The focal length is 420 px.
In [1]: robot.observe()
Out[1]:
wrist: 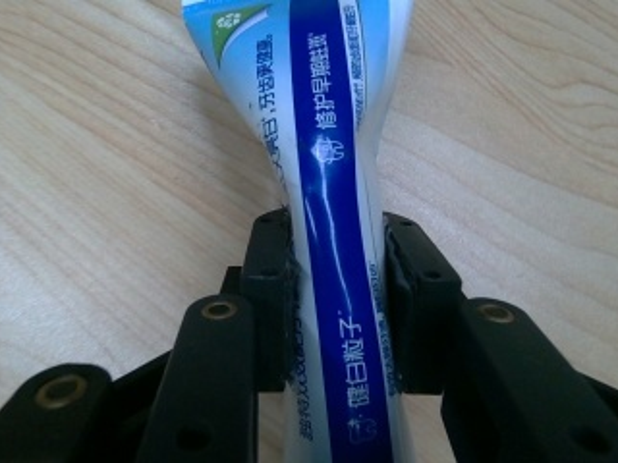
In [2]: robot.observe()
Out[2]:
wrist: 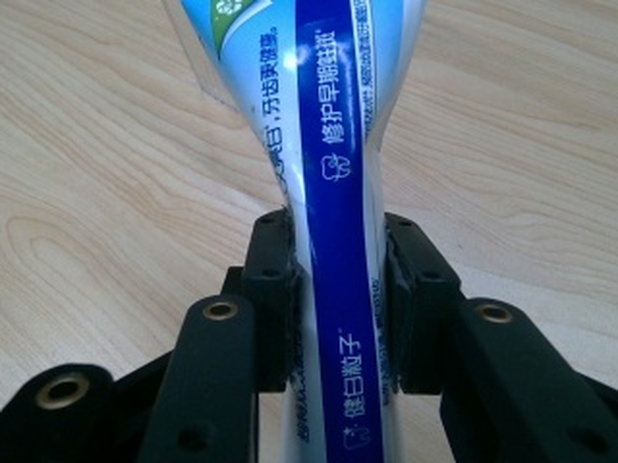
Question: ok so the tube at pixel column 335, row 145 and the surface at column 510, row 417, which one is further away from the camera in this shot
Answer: tube at pixel column 335, row 145

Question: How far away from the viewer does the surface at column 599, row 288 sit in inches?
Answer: 7.7

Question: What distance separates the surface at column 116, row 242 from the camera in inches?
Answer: 8.6

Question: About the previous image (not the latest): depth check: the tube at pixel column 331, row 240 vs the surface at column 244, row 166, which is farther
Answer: surface at column 244, row 166

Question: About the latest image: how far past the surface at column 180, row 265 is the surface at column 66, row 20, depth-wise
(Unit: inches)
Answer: 3.6

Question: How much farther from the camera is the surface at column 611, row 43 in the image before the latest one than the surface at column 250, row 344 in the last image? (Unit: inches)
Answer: 3.2

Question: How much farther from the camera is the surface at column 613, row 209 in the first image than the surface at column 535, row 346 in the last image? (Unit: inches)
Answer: 2.9

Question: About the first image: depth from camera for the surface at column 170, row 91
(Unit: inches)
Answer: 4.8

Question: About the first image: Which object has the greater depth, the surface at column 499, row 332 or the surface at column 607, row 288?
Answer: surface at column 607, row 288

